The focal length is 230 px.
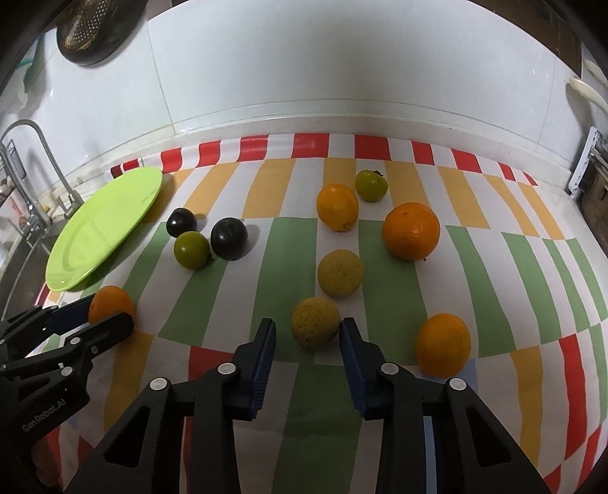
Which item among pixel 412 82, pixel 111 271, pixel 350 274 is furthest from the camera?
pixel 412 82

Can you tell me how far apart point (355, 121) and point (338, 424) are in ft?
0.978

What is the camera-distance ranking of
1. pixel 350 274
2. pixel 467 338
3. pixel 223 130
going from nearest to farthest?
pixel 467 338
pixel 350 274
pixel 223 130

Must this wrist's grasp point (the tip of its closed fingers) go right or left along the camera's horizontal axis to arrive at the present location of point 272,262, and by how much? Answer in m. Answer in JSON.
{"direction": "left", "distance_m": 0.026}

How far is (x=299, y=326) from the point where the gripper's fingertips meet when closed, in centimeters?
1.6

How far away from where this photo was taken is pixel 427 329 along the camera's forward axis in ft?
0.347

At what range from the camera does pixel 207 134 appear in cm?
26.8

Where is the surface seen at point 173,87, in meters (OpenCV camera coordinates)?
(-0.186, -0.240, 0.216)

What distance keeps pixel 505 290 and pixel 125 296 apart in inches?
11.18

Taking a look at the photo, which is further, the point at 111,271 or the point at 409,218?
the point at 111,271

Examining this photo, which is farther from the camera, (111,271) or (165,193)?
(165,193)

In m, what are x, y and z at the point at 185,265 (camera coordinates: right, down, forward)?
(-0.090, 0.003, 0.157)

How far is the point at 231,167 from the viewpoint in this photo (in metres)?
0.263

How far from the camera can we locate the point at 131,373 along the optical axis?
11.3 centimetres

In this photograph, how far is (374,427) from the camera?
0.308ft

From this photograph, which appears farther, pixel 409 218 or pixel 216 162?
pixel 216 162

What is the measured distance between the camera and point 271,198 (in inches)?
8.33

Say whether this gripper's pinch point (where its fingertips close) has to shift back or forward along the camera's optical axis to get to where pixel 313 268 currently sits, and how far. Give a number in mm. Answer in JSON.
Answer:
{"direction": "forward", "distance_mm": 30}

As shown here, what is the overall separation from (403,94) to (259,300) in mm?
288

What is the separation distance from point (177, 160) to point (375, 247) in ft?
0.990

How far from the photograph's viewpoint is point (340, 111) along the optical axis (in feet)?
0.811

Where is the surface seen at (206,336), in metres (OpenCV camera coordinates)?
(-0.063, 0.047, 0.132)

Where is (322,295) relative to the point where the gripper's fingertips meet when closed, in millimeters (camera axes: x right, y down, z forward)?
(8, -15, 16)

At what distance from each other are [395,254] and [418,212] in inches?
1.30

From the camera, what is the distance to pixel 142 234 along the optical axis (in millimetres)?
201

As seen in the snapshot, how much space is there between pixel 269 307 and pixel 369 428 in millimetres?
93

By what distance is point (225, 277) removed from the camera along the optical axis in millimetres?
159
